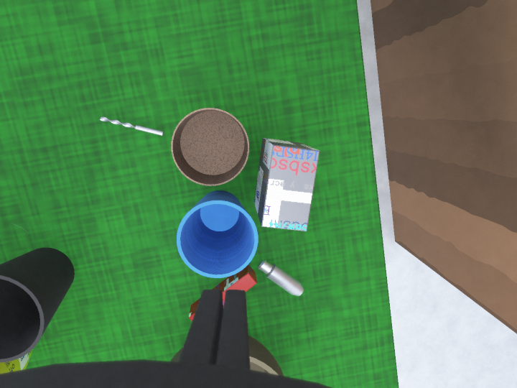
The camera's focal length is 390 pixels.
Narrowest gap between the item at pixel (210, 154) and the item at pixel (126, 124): 1.7 centimeters
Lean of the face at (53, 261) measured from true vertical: 7 degrees
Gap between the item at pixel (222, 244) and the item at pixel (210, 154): 0.9 centimeters
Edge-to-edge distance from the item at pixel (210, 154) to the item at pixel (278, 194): 1.6 centimeters
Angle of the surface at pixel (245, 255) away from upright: 7 degrees
